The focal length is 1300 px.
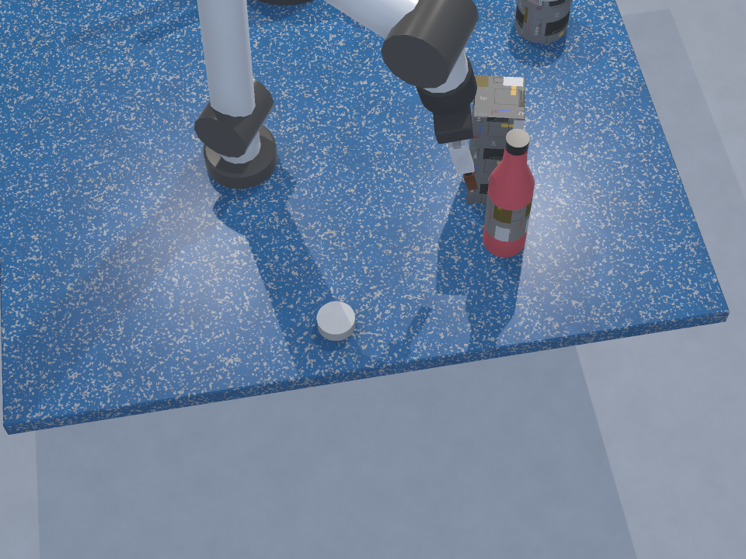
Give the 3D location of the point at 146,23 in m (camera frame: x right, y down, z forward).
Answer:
(-0.358, -0.404, 2.048)

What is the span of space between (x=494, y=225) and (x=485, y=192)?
9.3 cm

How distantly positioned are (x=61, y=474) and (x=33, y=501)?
0.07 m

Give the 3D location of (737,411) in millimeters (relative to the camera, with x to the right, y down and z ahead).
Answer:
(709, 256, 2519)

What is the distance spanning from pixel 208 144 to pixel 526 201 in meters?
0.46

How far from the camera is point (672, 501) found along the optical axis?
7.951 feet

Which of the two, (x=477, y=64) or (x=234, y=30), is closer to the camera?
(x=234, y=30)

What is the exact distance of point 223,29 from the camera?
5.296ft

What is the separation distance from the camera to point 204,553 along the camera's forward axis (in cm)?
238.1

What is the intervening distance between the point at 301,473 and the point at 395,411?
22.0cm

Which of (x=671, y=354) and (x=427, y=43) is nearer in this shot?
(x=427, y=43)

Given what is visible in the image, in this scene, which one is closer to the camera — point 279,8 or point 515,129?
point 515,129

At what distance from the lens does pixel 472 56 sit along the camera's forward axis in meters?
2.00

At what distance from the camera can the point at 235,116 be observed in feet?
5.79

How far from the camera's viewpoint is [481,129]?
5.620 ft

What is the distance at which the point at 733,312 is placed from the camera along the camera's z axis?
263.6 cm

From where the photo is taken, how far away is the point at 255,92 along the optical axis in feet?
5.88

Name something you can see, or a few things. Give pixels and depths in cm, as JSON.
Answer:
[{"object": "cap", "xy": [336, 321], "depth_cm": 173.8}]
